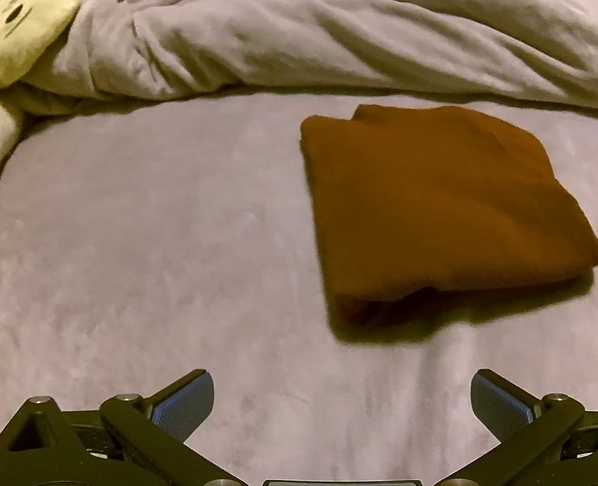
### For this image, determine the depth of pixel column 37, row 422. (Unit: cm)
~8 cm.

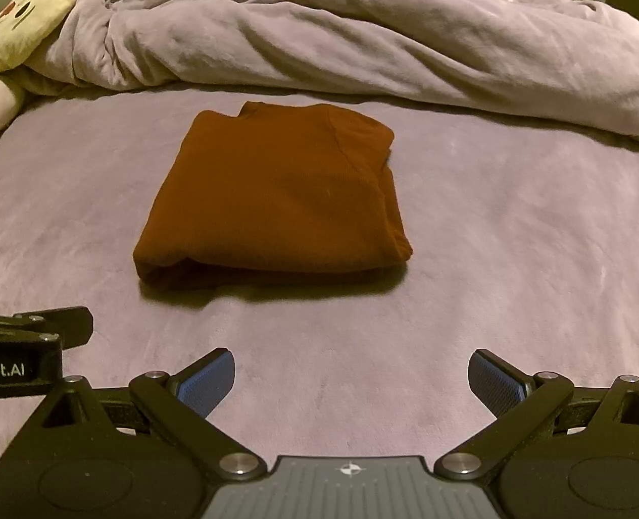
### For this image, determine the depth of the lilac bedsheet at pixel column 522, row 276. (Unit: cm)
~31 cm.

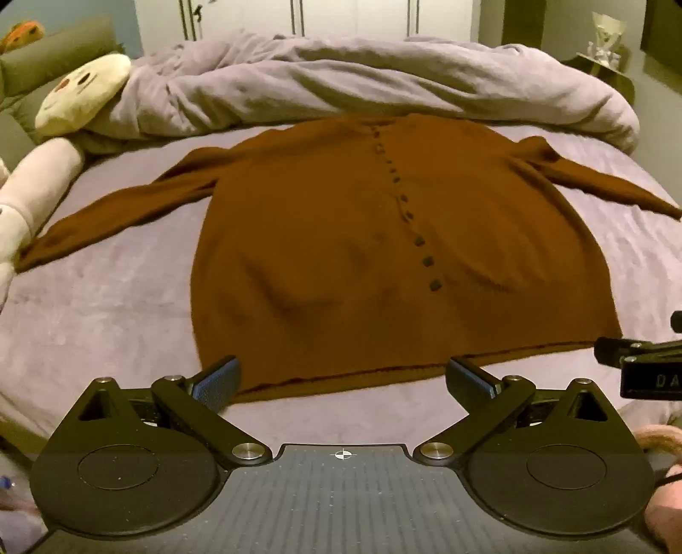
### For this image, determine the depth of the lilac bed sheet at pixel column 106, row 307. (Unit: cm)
~29 cm.

